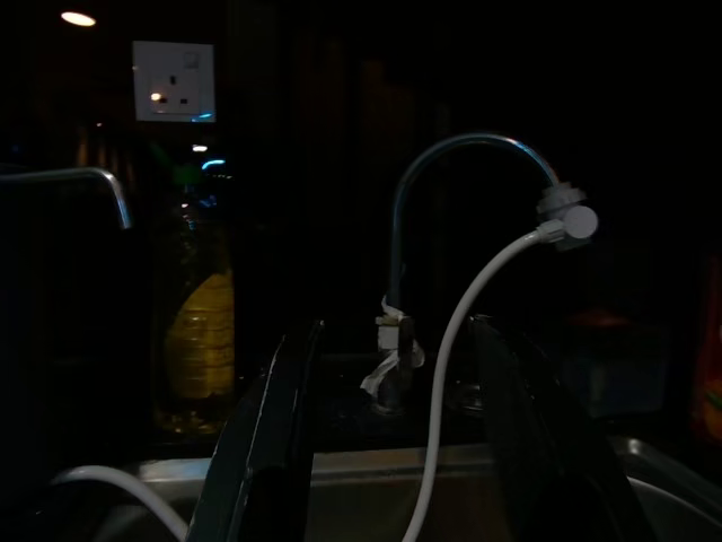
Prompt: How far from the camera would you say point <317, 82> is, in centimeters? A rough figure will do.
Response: 49

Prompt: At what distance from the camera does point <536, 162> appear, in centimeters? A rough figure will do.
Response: 40

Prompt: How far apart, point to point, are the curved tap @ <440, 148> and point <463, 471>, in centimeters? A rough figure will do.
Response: 31

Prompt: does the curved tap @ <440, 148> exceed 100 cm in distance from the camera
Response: No

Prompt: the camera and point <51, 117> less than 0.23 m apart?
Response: No

